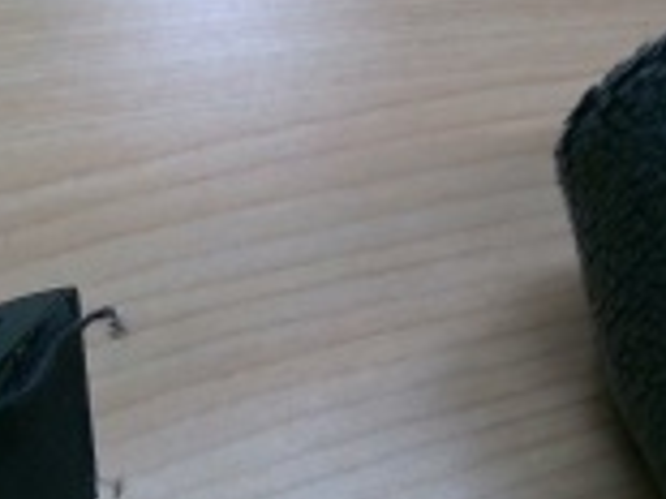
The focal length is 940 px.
Along the viewing direction, how far away is the spot at pixel (388, 169)? Answer in a sentence. It's roughly 7 inches from the lens.
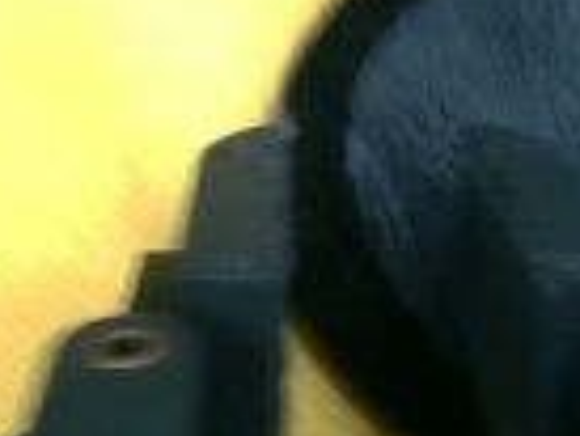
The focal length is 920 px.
Along the viewing direction, how far away is the spot at pixel (463, 74)? Answer in a sentence. It's roughly 5 inches from the lens.
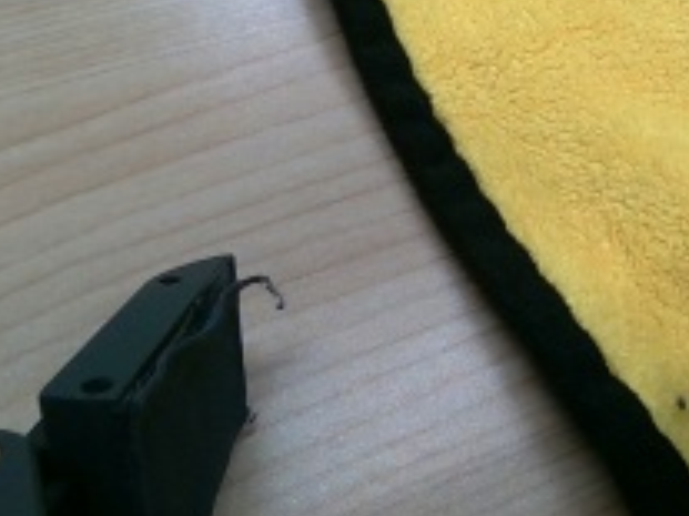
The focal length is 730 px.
Along the viewing direction, how far away is the spot at pixel (580, 111)? Answer in a sentence. It's roughly 5 inches from the lens.
